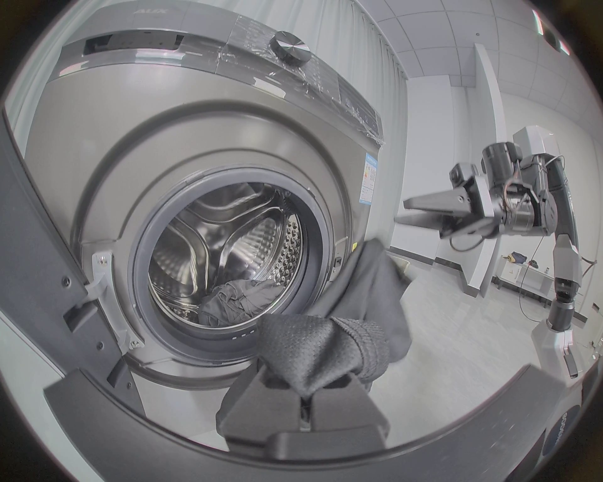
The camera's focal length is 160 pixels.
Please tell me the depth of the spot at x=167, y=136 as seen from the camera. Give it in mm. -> 115 mm.
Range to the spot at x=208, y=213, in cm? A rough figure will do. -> 40 cm.
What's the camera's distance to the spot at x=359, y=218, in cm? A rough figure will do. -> 37 cm.
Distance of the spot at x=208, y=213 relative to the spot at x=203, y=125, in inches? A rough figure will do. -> 12 in.
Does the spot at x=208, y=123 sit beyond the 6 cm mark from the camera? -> Yes.
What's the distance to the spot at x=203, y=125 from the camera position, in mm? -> 133 mm.
